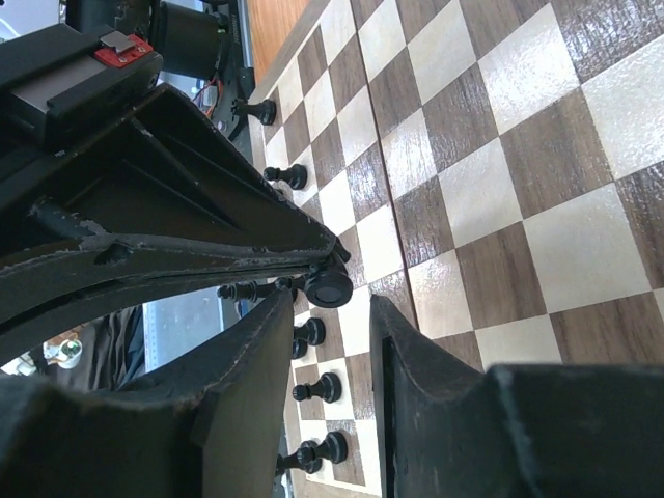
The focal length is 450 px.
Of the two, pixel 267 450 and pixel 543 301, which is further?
pixel 543 301

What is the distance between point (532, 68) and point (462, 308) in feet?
0.277

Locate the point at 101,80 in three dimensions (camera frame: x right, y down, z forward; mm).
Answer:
(-63, -46, 123)

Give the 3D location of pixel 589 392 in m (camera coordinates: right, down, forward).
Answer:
(0.019, 0.011, 0.032)

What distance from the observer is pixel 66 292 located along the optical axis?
11.3cm

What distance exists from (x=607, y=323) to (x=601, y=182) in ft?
0.128

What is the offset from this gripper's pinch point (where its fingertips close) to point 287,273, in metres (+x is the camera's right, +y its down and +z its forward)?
(-0.015, -0.008, 0.011)

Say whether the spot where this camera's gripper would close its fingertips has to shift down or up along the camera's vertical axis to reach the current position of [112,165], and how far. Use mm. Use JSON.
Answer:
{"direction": "up", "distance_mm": 42}

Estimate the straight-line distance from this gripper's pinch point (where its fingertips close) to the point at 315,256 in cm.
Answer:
1.9

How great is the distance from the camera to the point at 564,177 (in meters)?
0.130

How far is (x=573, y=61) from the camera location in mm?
128

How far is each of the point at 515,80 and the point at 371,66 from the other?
84 mm

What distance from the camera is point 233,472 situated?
0.076 metres

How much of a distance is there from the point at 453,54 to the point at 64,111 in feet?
0.433

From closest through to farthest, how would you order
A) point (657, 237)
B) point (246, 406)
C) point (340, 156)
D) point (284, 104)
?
1. point (246, 406)
2. point (657, 237)
3. point (340, 156)
4. point (284, 104)

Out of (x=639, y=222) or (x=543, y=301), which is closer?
(x=639, y=222)

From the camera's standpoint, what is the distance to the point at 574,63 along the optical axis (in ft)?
0.419

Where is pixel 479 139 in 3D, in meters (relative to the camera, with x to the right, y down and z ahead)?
(0.053, -0.039, 0.157)

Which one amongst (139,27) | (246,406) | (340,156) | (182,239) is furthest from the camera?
(139,27)

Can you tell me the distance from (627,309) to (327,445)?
161 millimetres

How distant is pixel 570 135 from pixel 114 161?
136 millimetres

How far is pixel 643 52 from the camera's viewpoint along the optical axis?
112 mm

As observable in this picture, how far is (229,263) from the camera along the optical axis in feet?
0.464

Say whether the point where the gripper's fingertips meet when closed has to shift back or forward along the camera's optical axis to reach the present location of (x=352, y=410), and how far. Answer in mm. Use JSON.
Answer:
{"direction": "forward", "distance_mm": 73}

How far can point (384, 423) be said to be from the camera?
10.0 cm

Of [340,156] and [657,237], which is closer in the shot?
[657,237]

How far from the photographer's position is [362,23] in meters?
0.218
